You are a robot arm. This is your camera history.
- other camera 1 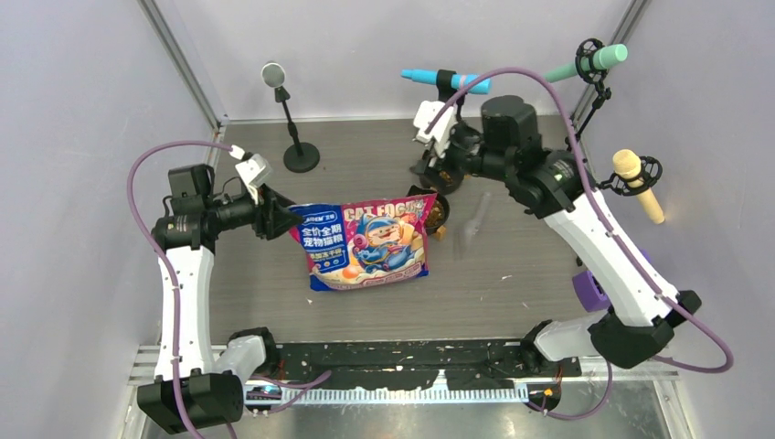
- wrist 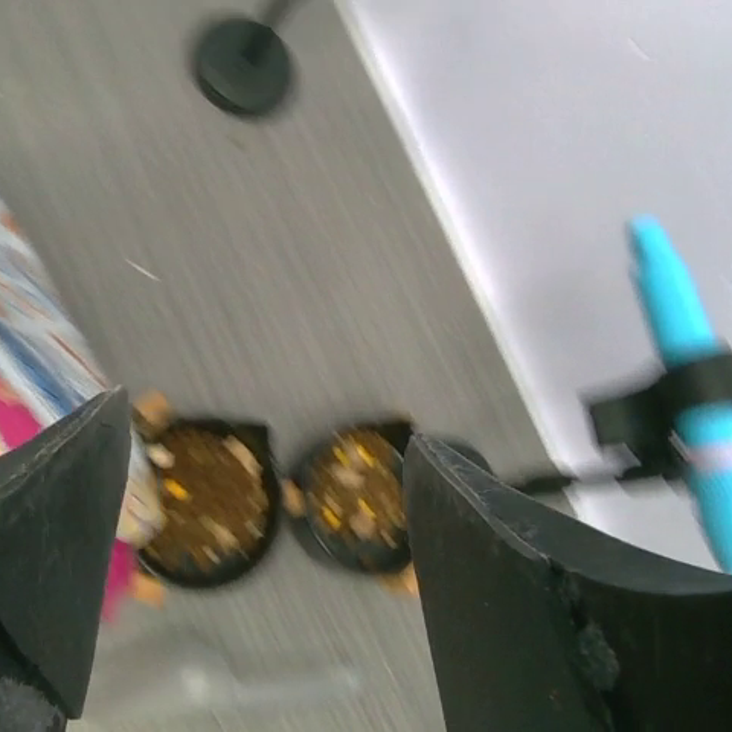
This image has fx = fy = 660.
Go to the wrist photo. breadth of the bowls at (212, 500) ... 9.4 centimetres
